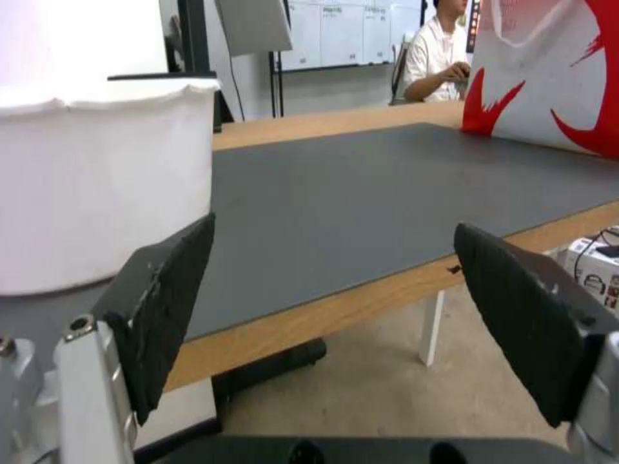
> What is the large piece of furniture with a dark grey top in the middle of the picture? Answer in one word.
Table
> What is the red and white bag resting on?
The red and white bag is resting on the table with the dark grey top.
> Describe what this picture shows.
A gripper with two dark pads is in front of a grey-topped table with wooden edges, which has a white container on the left and a red and white bag on the right, while a person in a light shirt sits in the background near a whiteboard.
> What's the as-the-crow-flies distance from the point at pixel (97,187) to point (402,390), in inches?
47.8
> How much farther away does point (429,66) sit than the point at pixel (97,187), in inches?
75.4
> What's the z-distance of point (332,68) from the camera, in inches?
118.7
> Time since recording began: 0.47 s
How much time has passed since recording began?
0.47 seconds have passed since recording began.
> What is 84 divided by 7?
84 divided by 7 is 12.
